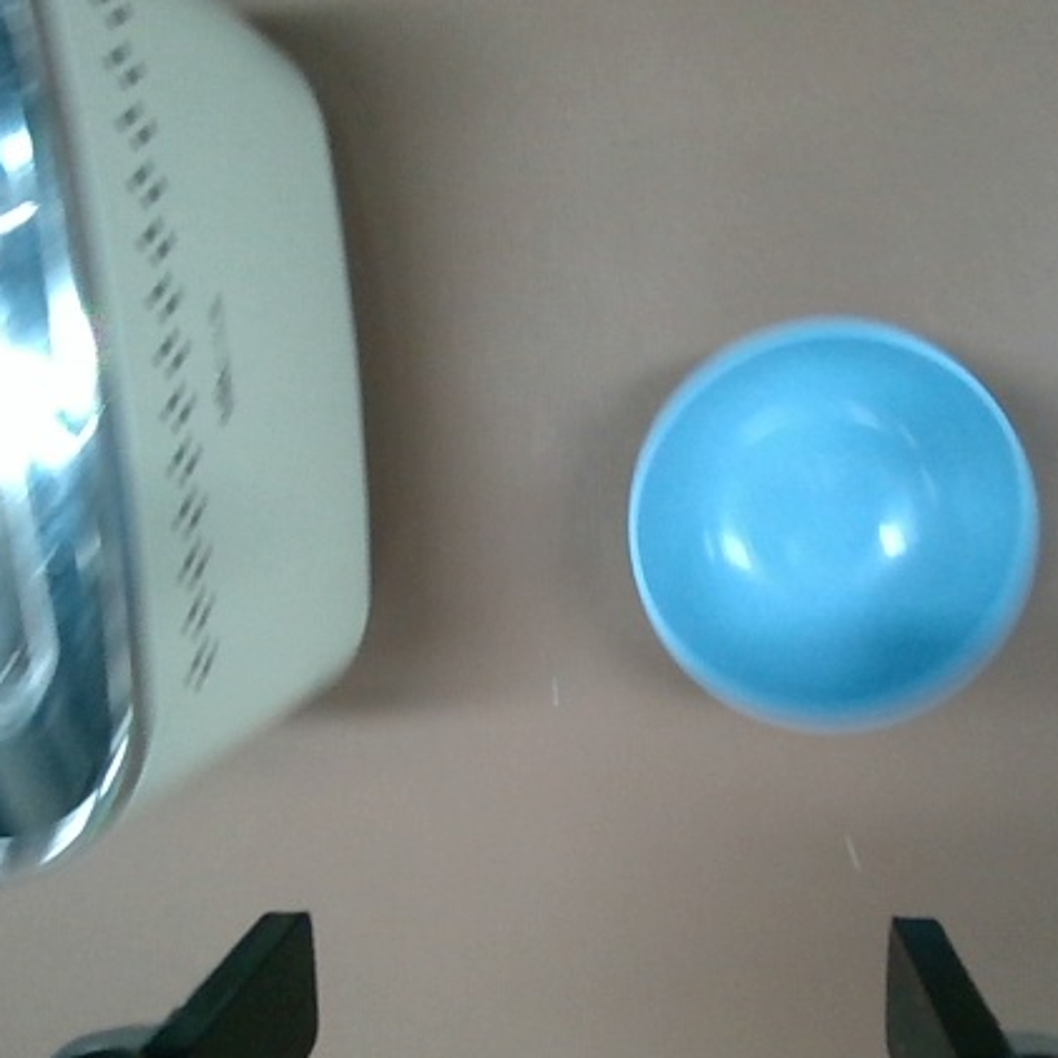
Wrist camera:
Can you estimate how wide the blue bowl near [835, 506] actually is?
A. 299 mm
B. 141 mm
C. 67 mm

B

